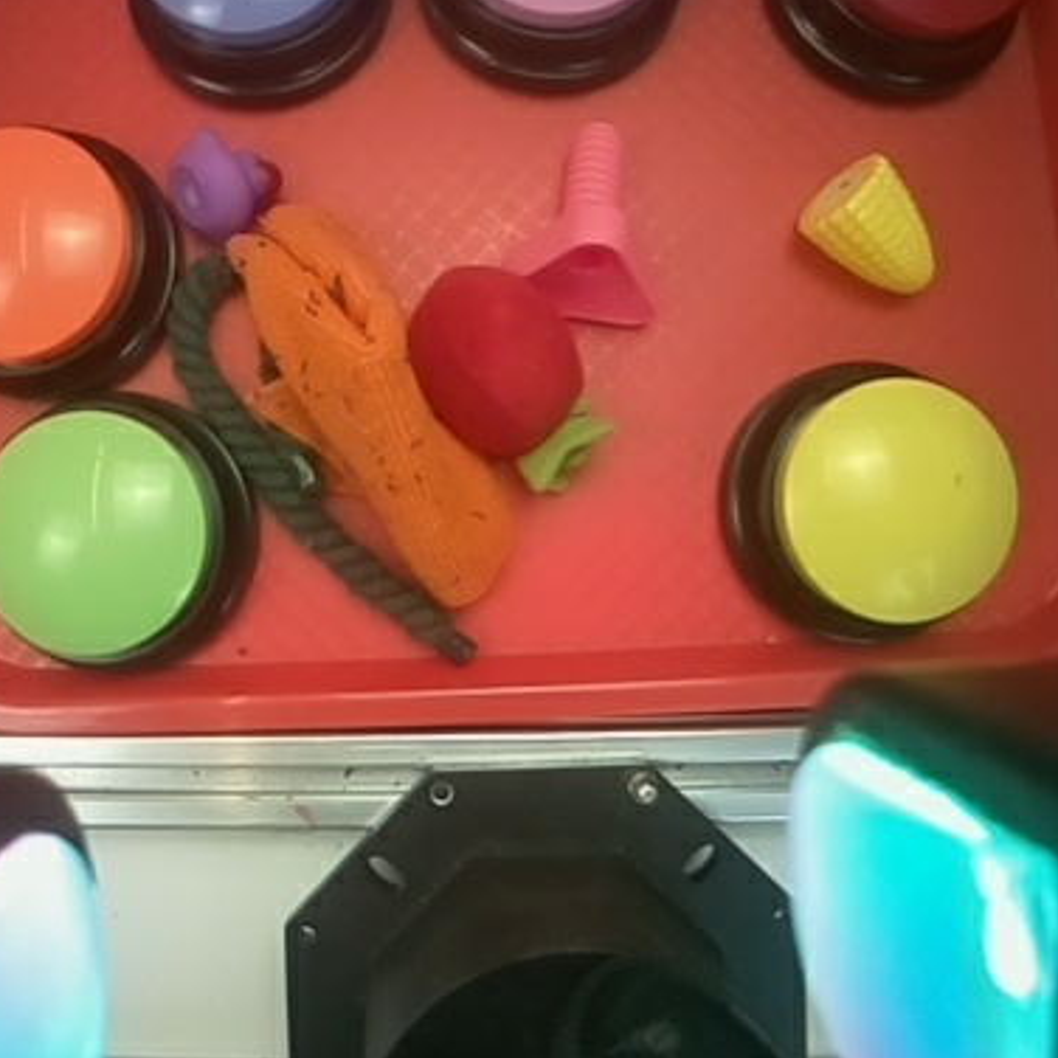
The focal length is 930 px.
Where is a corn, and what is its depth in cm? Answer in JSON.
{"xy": [870, 226], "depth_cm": 27.4}
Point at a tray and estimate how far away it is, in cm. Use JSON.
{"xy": [699, 142], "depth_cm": 30.3}
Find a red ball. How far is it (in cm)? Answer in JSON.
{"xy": [493, 358], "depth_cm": 26.3}
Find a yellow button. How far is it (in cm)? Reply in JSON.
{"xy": [896, 496], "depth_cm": 26.0}
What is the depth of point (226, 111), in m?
0.309
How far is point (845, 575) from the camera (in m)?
0.264
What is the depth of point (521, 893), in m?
0.247
